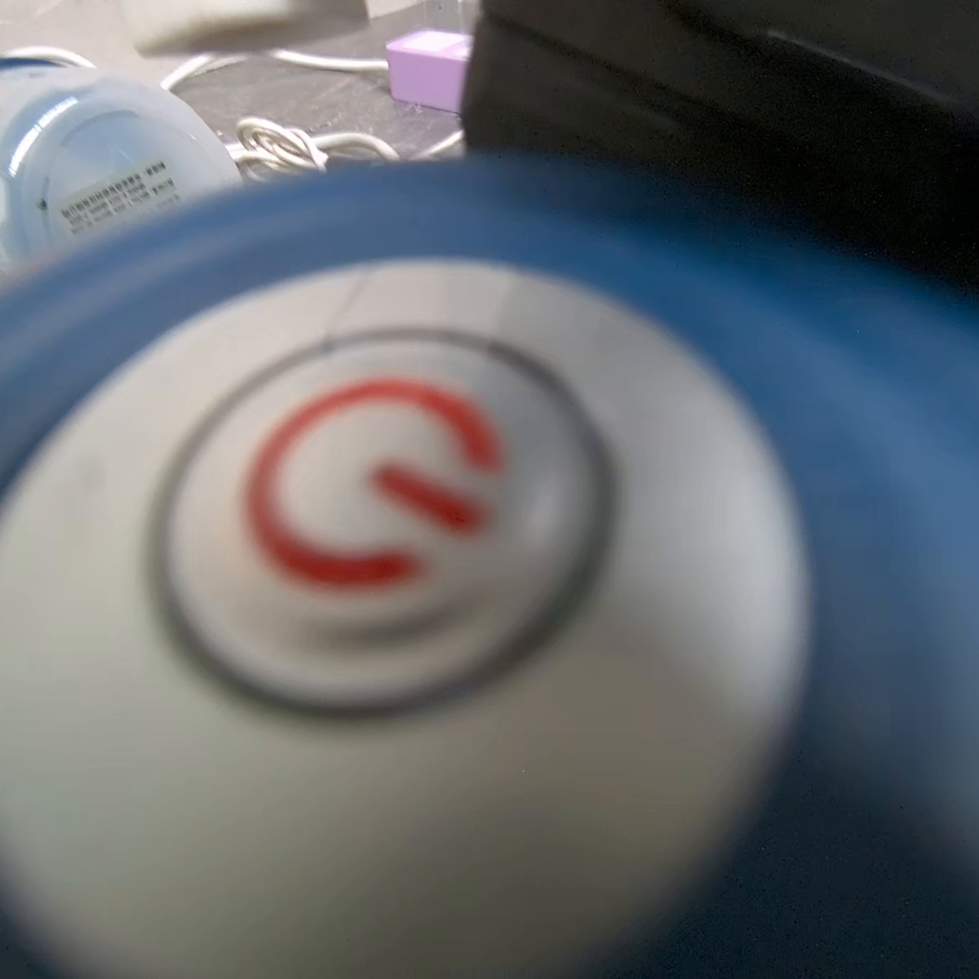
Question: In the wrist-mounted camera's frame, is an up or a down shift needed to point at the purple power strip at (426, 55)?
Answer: Up

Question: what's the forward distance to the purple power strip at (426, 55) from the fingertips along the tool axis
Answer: 390 millimeters

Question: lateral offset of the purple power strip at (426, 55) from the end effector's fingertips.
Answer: Left: 30 millimeters

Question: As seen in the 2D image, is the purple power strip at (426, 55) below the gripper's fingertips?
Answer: No

